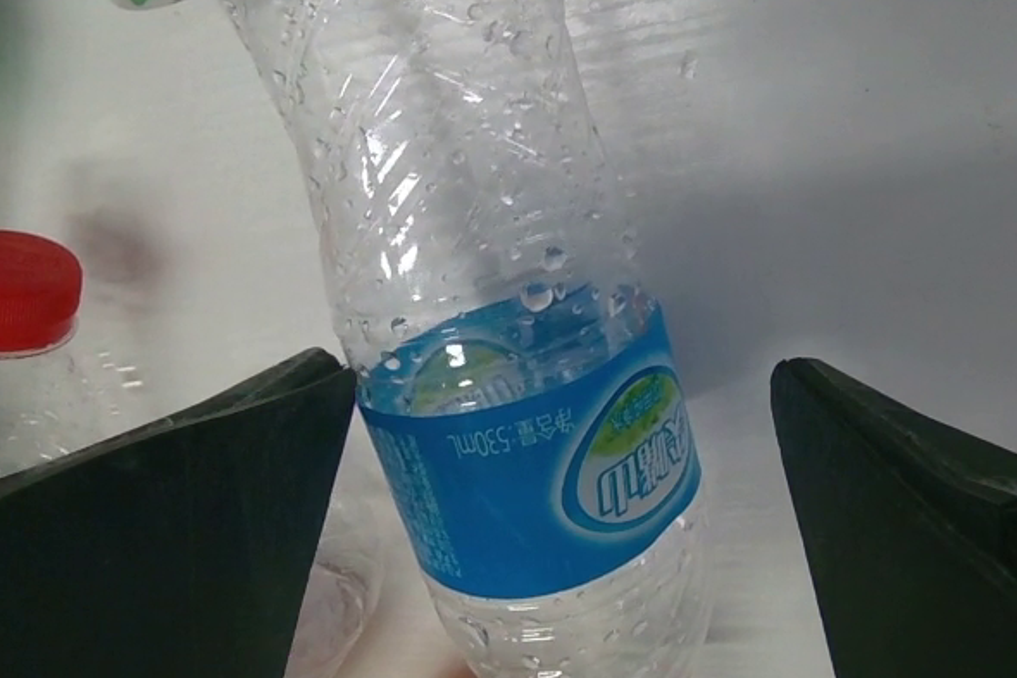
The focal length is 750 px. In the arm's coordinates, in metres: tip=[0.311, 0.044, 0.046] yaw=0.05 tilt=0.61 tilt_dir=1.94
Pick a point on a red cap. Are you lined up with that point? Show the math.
Red cap: pixel (2, 290)
Going straight down, the gripper lands at: (557, 365)
Error right in the image ≈ -0.133 m
Error up in the image ≈ 0.006 m
Image right, in the arm's axes = (cos(yaw), sin(yaw)) = (cos(0.05), sin(0.05)) = (0.999, 0.050)
Image up, in the arm's axes = (-sin(yaw), cos(yaw)) = (-0.050, 0.999)
Move = error right * image right + error up * image up = -0.133 * (0.999, 0.050) + 0.006 * (-0.050, 0.999) = (-0.133, -0.001) m
New position = tip + move = (0.311, 0.044) + (-0.133, -0.001) = (0.178, 0.043) m
Distance to move = sqrt((-0.133)^2 + (-0.001)^2) = 0.133 m
Lined up (within 0.02 m)? 0.133 >= 0.02, so no
